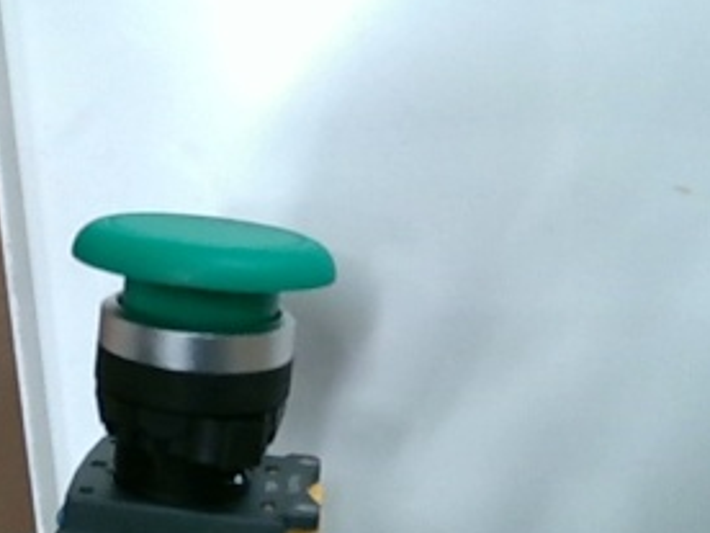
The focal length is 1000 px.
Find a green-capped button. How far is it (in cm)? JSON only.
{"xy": [204, 274], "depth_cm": 14.2}
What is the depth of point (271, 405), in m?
0.148
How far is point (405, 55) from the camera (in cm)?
19.9
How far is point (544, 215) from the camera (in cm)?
19.8
